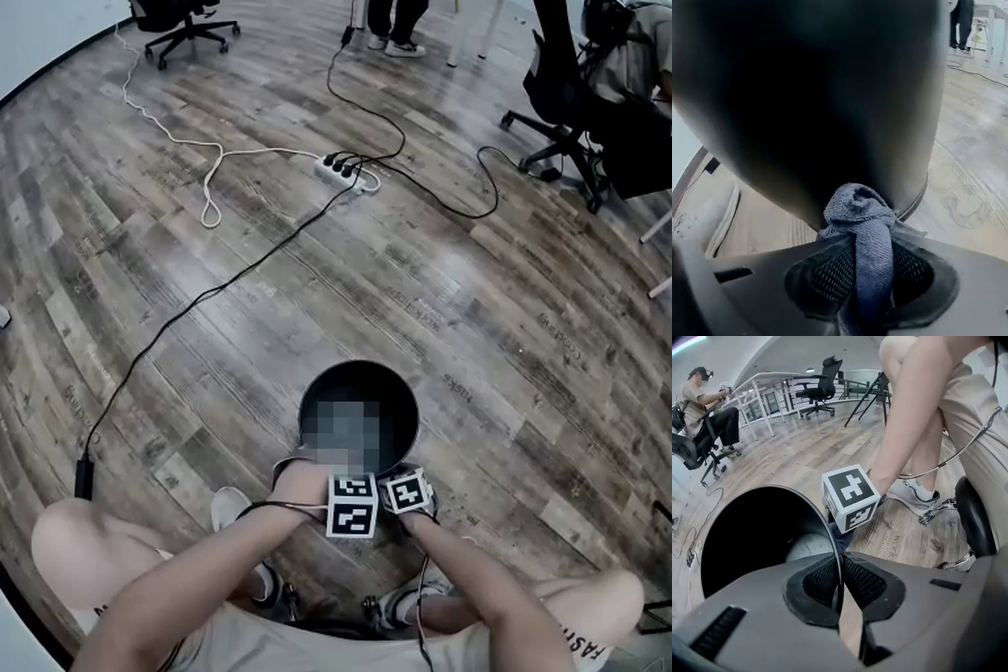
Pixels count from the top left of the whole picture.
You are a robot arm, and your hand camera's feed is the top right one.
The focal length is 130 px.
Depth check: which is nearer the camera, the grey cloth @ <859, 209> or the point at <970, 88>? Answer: the grey cloth @ <859, 209>
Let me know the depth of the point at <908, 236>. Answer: 7.7cm
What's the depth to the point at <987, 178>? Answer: 11.1cm
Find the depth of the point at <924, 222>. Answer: 12.4cm
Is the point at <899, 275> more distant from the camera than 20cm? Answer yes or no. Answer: no
